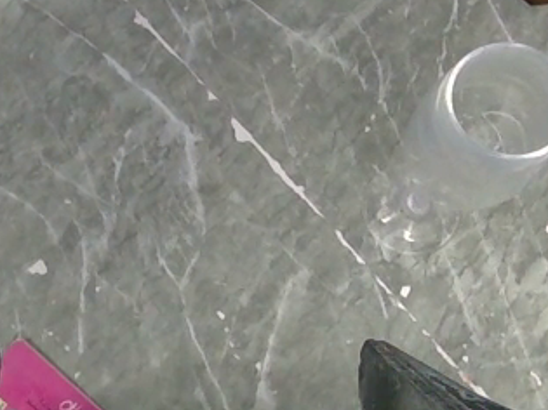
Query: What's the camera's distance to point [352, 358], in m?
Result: It's about 0.470 m away.
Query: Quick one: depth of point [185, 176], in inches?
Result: It's 19.7 in away.
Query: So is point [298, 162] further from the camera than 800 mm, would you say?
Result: Nope
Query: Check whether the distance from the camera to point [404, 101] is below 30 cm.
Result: Nope
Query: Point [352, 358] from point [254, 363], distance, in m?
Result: I get 0.067 m.
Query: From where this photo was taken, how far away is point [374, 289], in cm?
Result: Point [374, 289] sits about 48.5 cm away.
